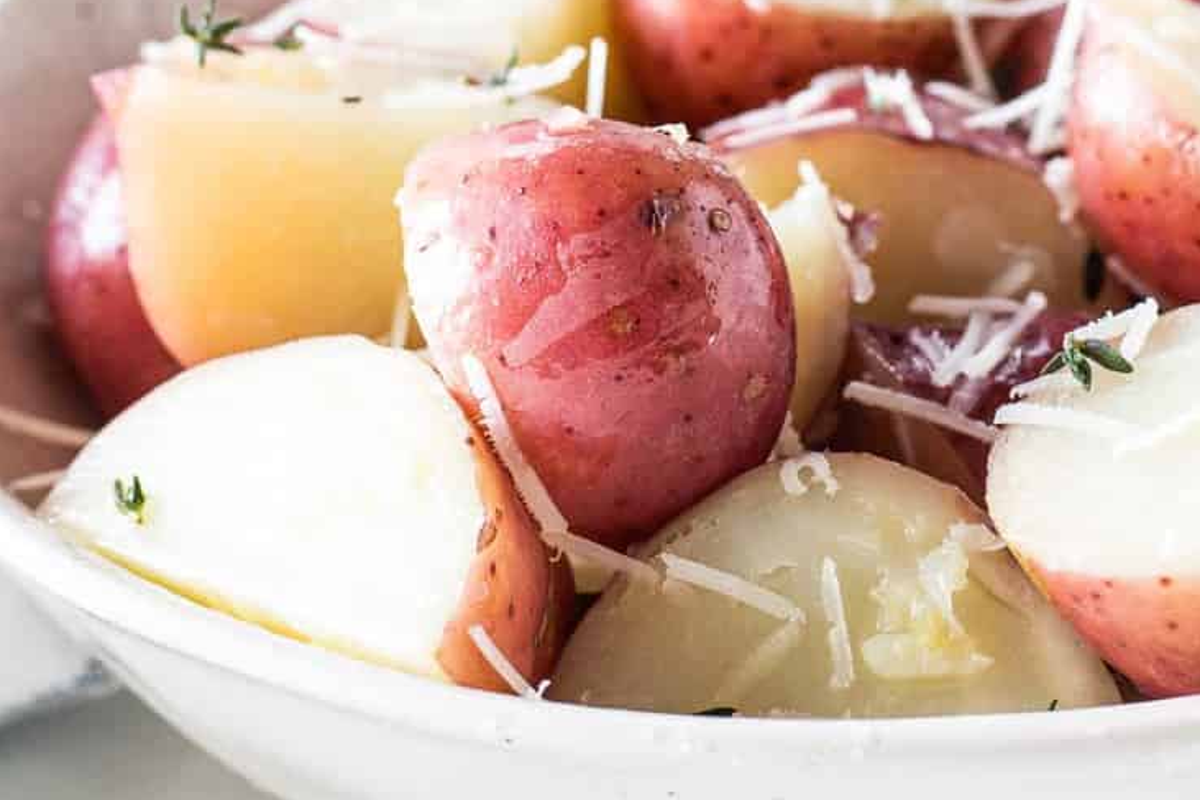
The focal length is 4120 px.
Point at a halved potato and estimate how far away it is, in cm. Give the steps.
Pixel: (831, 606)
Edge pixels: (595, 606), (1053, 610)
Size in the image = sqrt((1053 - 595)**2 + (610 - 606)**2) = 458 px
True size ~ 4.3 cm
Distance = focal length * true size / size in the image = 4120 * 4.3 / 458 = 38.7 cm
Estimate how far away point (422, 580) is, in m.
0.373
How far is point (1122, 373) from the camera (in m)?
0.397
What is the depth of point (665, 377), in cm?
38.9
